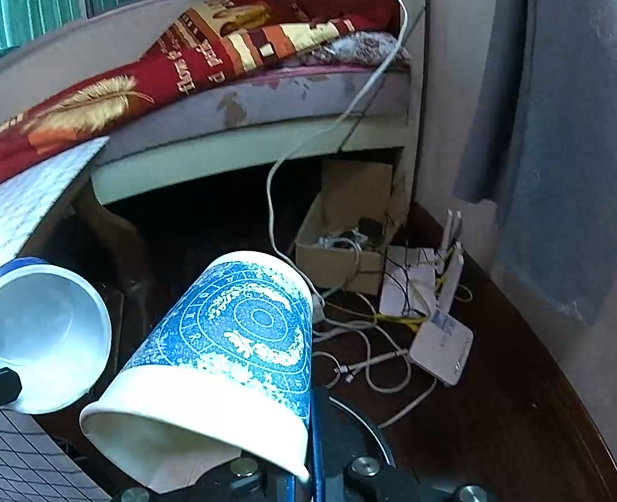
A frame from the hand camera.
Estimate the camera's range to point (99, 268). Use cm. That's 76.7 cm.
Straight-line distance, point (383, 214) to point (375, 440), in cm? About 71.9 cm.
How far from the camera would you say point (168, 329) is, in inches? Close to 3.8 in.
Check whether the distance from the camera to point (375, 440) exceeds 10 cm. yes
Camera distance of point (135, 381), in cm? 7.7 cm, roughly.
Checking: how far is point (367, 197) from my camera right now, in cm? Somewhere near 94.4 cm.
